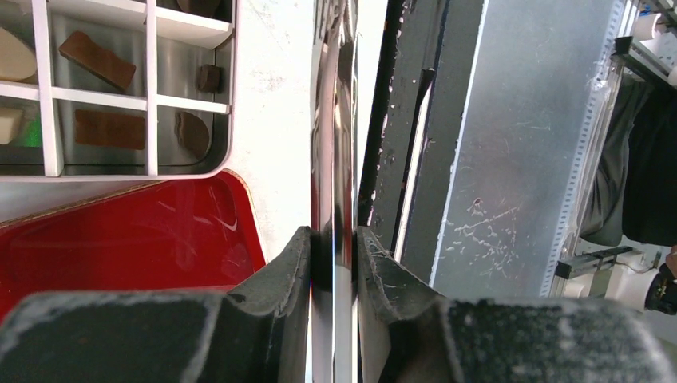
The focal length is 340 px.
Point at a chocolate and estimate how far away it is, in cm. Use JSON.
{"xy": [100, 61], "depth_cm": 19.5}
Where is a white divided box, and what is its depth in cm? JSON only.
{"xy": [170, 41], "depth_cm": 23.2}
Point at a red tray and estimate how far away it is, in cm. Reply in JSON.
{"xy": [165, 237], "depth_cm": 25.7}
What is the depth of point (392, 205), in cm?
38.6
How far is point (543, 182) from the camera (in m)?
0.572
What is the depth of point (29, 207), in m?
0.210
